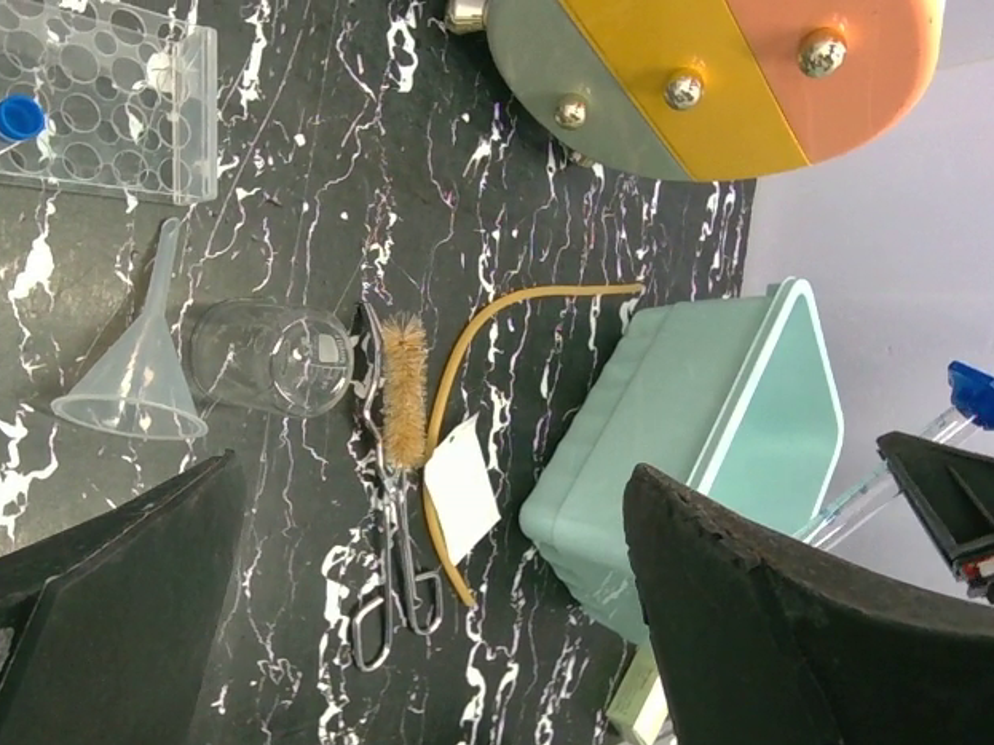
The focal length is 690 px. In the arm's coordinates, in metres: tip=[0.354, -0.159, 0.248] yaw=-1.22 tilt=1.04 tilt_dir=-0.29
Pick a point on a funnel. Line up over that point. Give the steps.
Funnel: at (130, 399)
Where the gripper would land: (96, 394)
Error right in the picture ≈ 0.016 m
Error up in the picture ≈ -0.004 m
Picture right, in the arm's axes = (cos(yaw), sin(yaw)) = (cos(-1.22), sin(-1.22)) = (0.344, -0.939)
Picture up, in the arm's axes = (-sin(yaw), cos(yaw)) = (0.939, 0.344)
Move = error right · picture right + error up · picture up = 0.016 · (0.344, -0.939) + (-0.004) · (0.939, 0.344) = (0.002, -0.016) m
New position = tip + move = (0.354, -0.159) + (0.002, -0.016) = (0.356, -0.175) m
Distance to move = √(0.002² + (-0.016)²) = 0.016 m
Lined up before the move (within 0.02 m)? 0.016 < 0.02, so yes
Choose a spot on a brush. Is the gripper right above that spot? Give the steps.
Brush: at (402, 327)
Where the gripper would land: (96, 394)
Error right in the picture ≈ 0.171 m
Error up in the picture ≈ 0.025 m
Picture right, in the arm's axes = (cos(yaw), sin(yaw)) = (cos(-1.22), sin(-1.22)) = (0.344, -0.939)
Picture up, in the arm's axes = (-sin(yaw), cos(yaw)) = (0.939, 0.344)
Move = error right · picture right + error up · picture up = 0.171 · (0.344, -0.939) + 0.025 · (0.939, 0.344) = (0.082, -0.152) m
New position = tip + move = (0.354, -0.159) + (0.082, -0.152) = (0.436, -0.311) m
Distance to move = √(0.082² + (-0.152)²) = 0.173 m
Lined up (within 0.02 m)? 0.173 ≥ 0.02, so no
